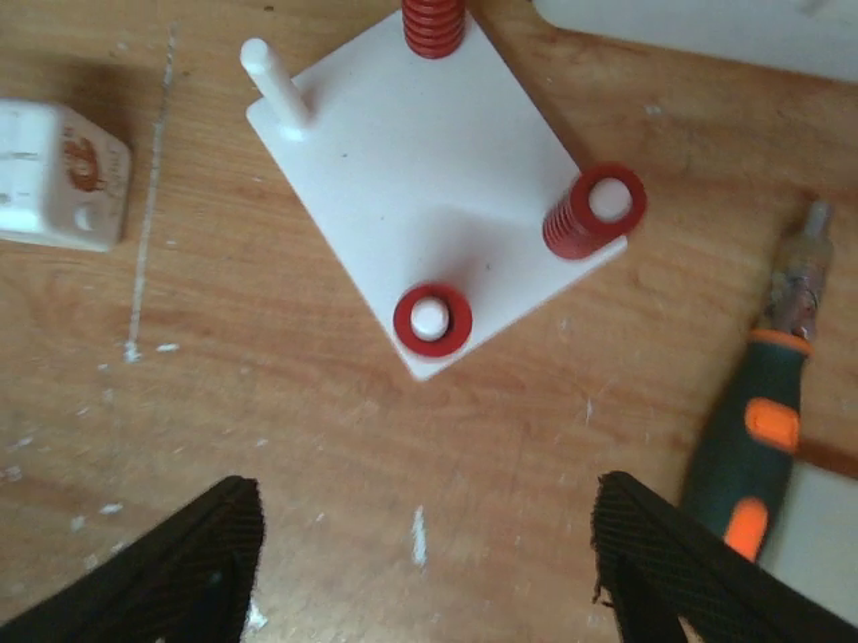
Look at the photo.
Measured from the fingertips, the small red spring at column 433, row 20 is 21 centimeters away.
